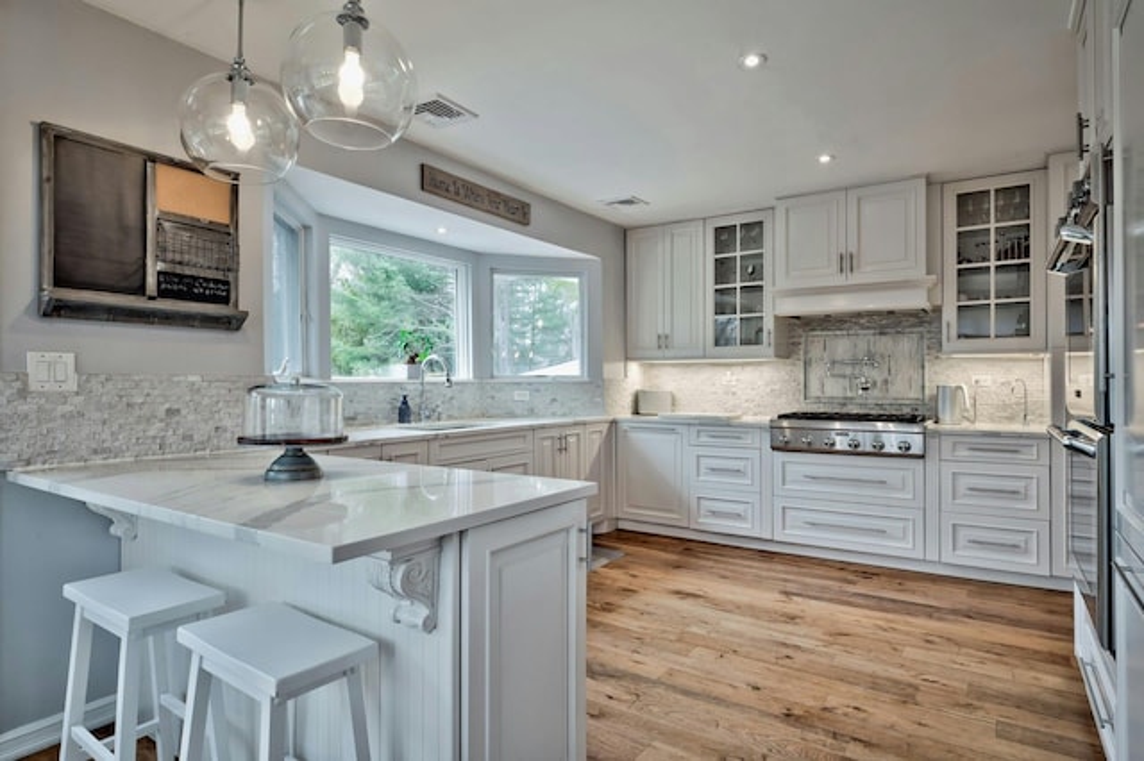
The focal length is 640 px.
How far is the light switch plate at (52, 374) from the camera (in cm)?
200.4
